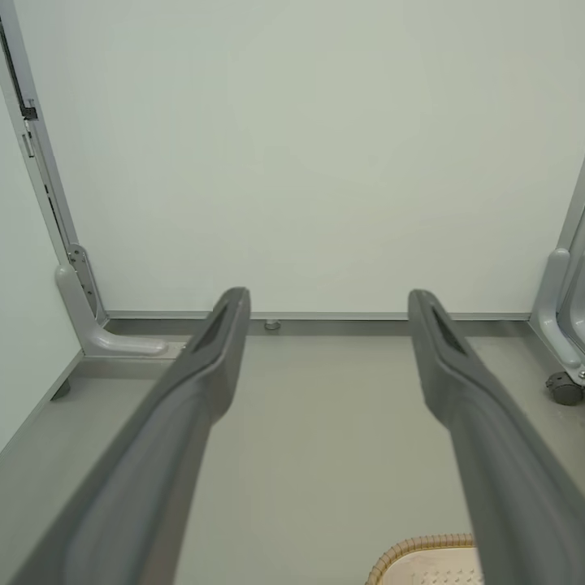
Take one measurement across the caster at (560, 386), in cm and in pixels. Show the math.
Physical span ≈ 6.9 cm
Endpoints: (549, 377), (578, 402)
Apparent span = √((578 - 549)² + (402 - 377)²) = 38 px
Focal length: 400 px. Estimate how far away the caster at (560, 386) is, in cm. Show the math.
Distance = focal length × physical span / apparent span = 400 × 6.9 / 38 = 72.6 cm
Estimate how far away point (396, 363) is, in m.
0.84
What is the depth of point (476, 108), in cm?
66.4
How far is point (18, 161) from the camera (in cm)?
56.6
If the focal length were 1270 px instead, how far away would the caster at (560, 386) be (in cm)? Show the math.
Distance = focal length × physical span / apparent span = 1270 × 6.9 / 38 = 230.6 cm
